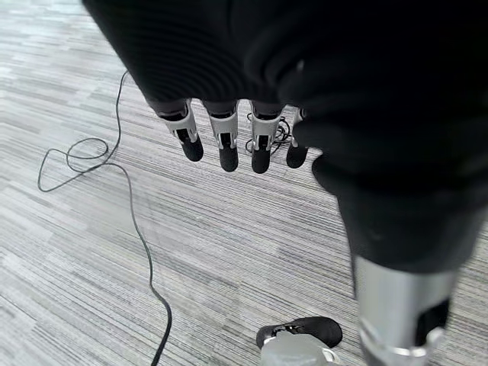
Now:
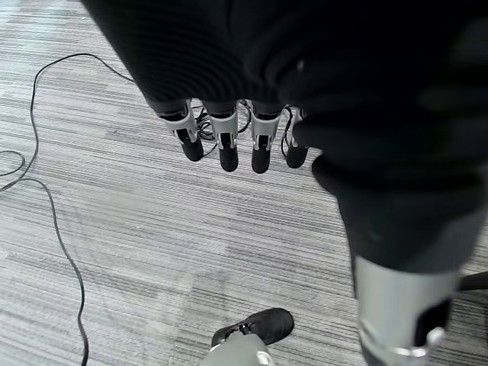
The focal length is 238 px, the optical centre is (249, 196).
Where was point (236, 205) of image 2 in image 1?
[291, 209]
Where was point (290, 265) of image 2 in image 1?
[342, 277]
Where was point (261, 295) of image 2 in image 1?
[309, 301]
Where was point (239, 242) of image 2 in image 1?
[290, 245]
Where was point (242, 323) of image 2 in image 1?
[289, 325]
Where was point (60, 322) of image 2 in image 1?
[124, 292]
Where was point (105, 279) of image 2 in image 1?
[166, 260]
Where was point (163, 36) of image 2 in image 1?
on the gripper
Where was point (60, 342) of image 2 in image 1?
[122, 311]
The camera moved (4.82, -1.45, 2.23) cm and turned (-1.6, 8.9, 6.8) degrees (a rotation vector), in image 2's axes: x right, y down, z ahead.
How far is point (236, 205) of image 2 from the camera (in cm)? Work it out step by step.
Match in image 1: (291, 209)
Lens distortion: small
Without the rotation = (291, 209) rotated by (1.6, -8.9, -6.8) degrees = (254, 199)
Parallax in x = 254 - 236 = 18 px
Pixels from centre = 254 - 249 = 5 px
Depth = (focal length * move right - pixels from centre * move ahead) / parallax = (238 * 4.82 - 5 * 2.23) / 18 = (1147.16 - 11.15) / 18 = 1136.01 / 18 = 63.1 cm
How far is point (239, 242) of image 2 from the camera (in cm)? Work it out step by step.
Match in image 1: (290, 245)
Lens distortion: small
Without the rotation = (290, 245) rotated by (1.6, -8.9, -6.8) degrees = (258, 234)
Parallax in x = 258 - 239 = 19 px
Pixels from centre = 258 - 249 = 9 px
Depth = (focal length * move right - pixels from centre * move ahead) / parallax = (238 * 4.82 - 9 * 2.23) / 19 = (1147.16 - 20.07) / 19 = 1127.09 / 19 = 59.3 cm
